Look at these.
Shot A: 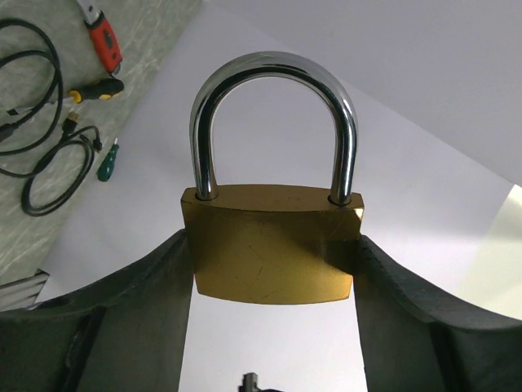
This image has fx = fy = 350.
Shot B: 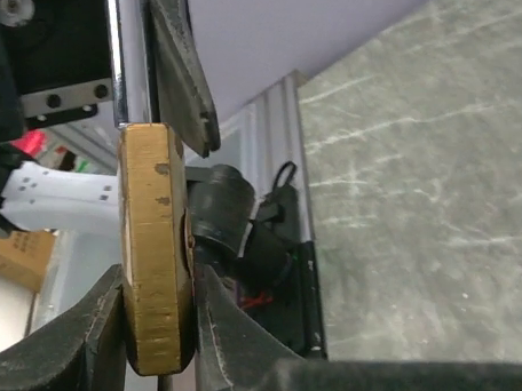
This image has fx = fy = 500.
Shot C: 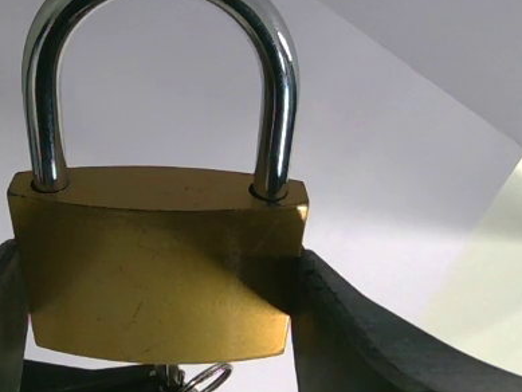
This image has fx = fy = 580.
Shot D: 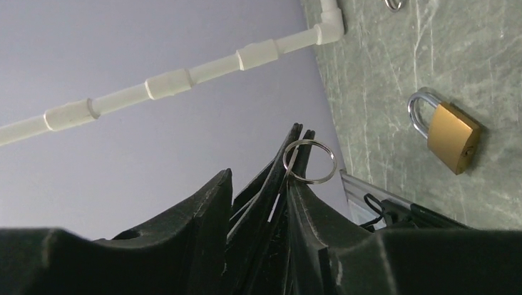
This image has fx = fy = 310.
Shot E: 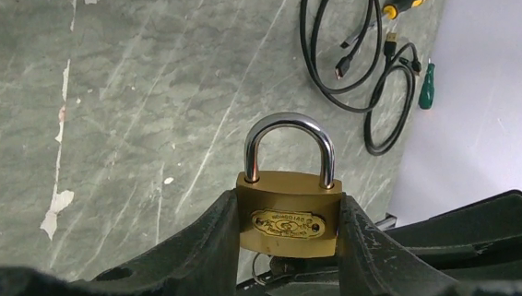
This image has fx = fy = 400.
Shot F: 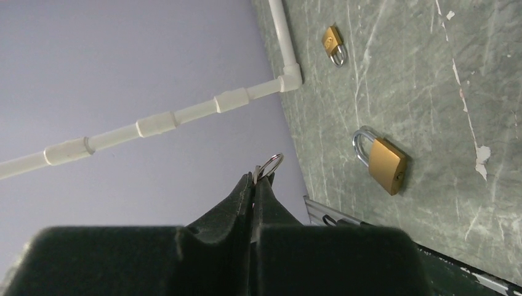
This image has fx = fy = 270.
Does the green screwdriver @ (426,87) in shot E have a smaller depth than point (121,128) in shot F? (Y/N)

N

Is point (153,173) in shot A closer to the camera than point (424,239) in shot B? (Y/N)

N

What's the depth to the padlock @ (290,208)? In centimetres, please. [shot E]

13.5 centimetres

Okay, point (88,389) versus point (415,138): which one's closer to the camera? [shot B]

point (88,389)

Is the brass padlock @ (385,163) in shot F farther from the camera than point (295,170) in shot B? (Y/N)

N

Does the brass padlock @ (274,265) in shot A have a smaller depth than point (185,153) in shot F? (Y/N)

Y

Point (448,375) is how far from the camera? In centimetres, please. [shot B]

3.5 centimetres

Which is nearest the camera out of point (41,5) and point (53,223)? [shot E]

point (41,5)

